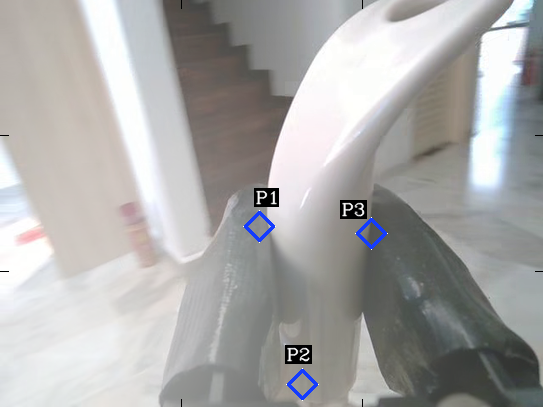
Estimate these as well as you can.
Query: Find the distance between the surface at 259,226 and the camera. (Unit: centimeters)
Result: 6.5 cm
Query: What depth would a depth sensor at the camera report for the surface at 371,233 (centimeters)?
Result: 6.7 cm
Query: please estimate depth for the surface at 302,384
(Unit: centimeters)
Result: 8.3 cm
